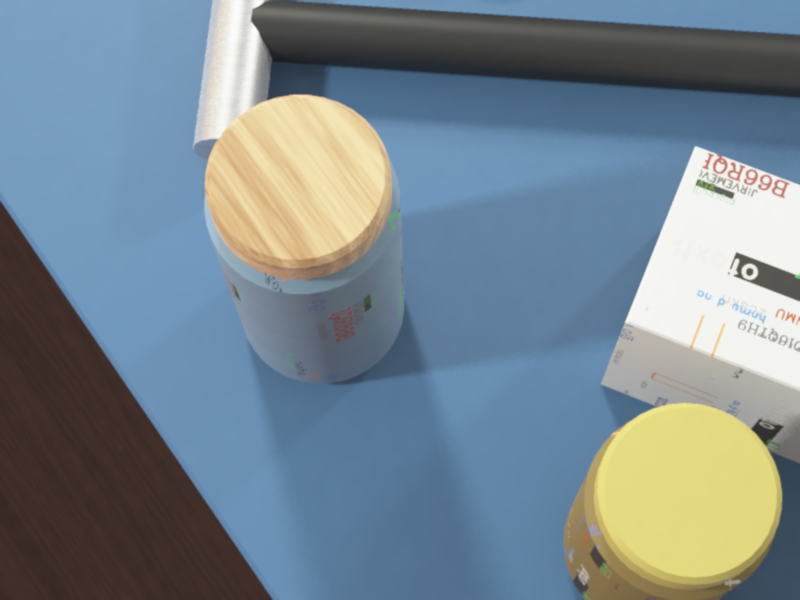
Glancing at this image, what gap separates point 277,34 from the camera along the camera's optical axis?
0.640m

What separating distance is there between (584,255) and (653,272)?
90 millimetres

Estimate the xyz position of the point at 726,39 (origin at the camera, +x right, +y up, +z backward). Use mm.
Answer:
(130, 104, -635)

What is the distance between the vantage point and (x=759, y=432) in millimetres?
592

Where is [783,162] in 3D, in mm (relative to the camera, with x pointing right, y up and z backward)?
(155, 56, -645)

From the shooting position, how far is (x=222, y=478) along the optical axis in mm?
608

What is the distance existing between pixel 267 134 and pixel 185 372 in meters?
0.148

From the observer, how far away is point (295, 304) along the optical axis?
52.0cm

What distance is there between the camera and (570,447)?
0.610m

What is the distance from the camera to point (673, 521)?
1.621 feet

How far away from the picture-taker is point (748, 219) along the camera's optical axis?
55.2 centimetres

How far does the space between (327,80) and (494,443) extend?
16.7 centimetres

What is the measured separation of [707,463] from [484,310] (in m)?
0.150

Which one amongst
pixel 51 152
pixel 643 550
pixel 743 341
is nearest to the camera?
pixel 643 550

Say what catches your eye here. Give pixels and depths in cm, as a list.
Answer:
- jar [308,236]: 49.4 cm

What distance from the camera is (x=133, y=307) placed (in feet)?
2.067

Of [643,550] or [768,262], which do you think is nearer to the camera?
[643,550]

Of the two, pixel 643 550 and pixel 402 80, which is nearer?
pixel 643 550
